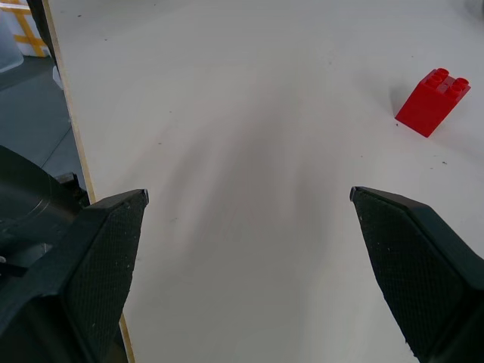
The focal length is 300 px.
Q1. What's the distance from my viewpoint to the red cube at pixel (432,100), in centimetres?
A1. 22.4 cm

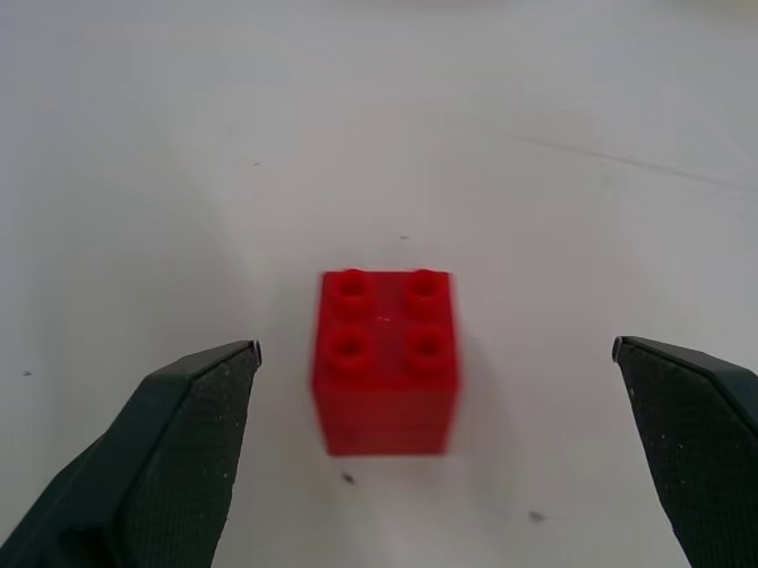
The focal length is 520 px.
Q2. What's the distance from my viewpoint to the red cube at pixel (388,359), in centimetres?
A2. 11.3 cm

